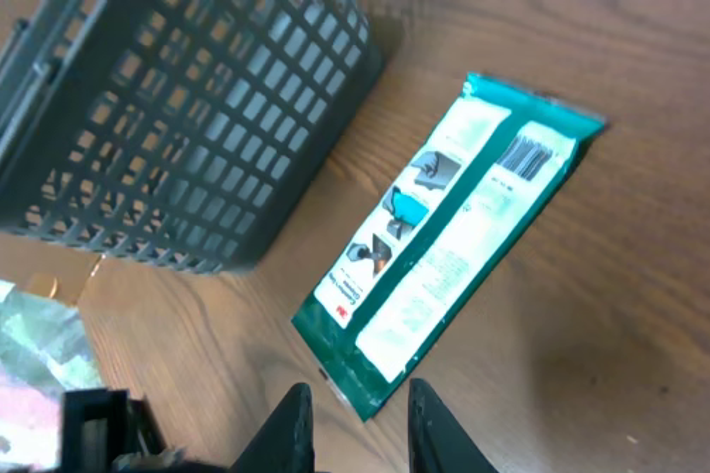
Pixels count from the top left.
Q1. Determine the physical width of the barcode at <527, 154>. Round it. Reply in plain English.
A1. A grasp on the barcode at <527, 154> requires a jaw opening of about 3 centimetres.

Q2. What's the overall length of the pale green packet? Round it. Reply in plain English.
A2. The real-world length of the pale green packet comes to approximately 30 centimetres.

